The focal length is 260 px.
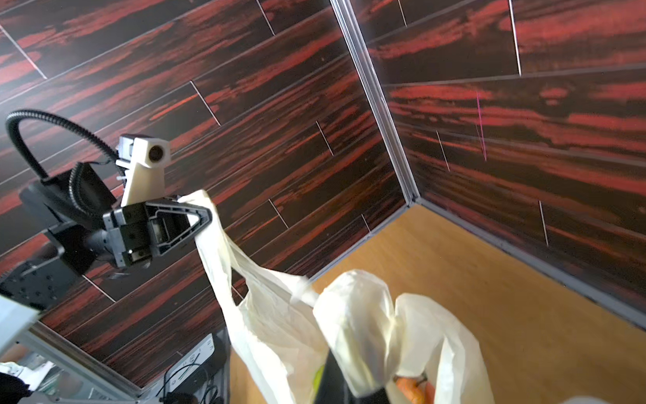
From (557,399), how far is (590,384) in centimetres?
5.0

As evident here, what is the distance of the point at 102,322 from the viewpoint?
0.760m

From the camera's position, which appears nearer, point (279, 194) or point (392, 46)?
point (392, 46)

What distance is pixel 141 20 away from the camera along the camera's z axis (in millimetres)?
584

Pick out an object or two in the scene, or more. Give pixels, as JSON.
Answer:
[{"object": "orange fruit", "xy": [410, 392]}]

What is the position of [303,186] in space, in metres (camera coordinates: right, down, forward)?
(-0.053, -0.047, 0.811)

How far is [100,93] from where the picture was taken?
60.6cm

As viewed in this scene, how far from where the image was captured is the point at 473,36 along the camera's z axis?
377mm

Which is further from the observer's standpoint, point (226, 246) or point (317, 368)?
point (226, 246)

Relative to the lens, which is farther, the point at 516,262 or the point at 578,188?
the point at 516,262

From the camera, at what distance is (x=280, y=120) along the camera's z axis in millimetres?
731

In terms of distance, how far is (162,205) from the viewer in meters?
0.337

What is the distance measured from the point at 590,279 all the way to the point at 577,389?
7.48 inches

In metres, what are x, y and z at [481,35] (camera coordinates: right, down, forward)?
(0.243, -0.239, 0.364)

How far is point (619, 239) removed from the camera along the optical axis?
347 millimetres

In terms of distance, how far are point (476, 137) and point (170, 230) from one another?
53.8cm

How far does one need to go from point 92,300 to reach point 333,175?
695 mm

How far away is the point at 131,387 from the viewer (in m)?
0.834
